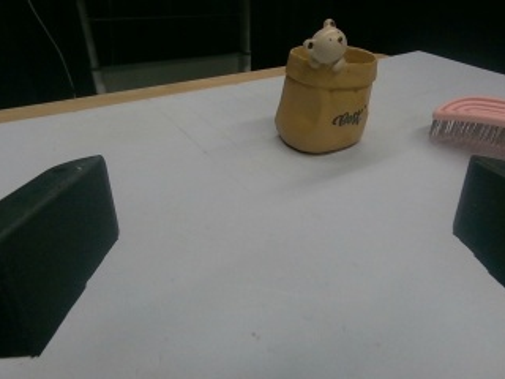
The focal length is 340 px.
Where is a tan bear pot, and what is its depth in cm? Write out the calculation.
Position in the image: (325, 98)
Endpoints: (282, 90), (367, 107)
Size in pixels = √((367 - 282)² + (107 - 90)²) = 87 px
Physical size ≈ 7.5 cm
Distance = focal length · physical size / size in pixels = 340 · 7.5 / 87 = 29.3 cm
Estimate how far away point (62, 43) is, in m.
1.381
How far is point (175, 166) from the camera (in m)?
0.280
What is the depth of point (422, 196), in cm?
26.0
